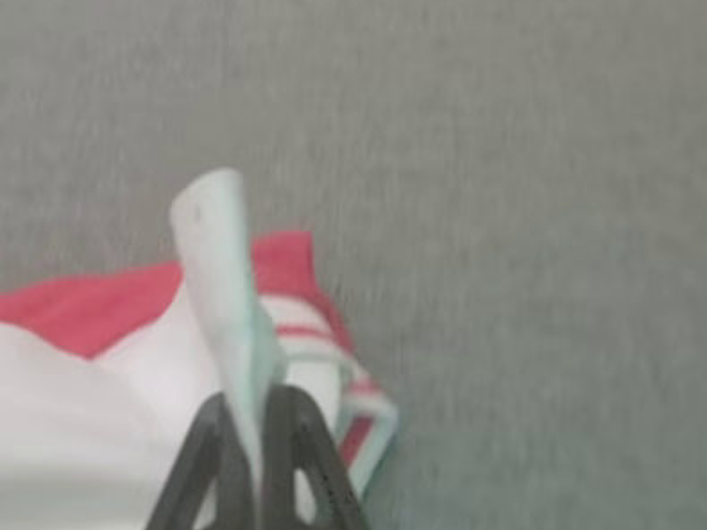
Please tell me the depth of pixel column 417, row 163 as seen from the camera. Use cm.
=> Its depth is about 22.0 cm.
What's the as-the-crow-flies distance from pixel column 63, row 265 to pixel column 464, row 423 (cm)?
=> Close to 9.3 cm.
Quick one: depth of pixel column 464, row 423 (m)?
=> 0.177 m or so.
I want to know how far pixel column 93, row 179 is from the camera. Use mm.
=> I'd estimate 210 mm.
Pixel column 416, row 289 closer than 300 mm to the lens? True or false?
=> True
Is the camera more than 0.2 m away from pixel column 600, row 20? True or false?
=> True
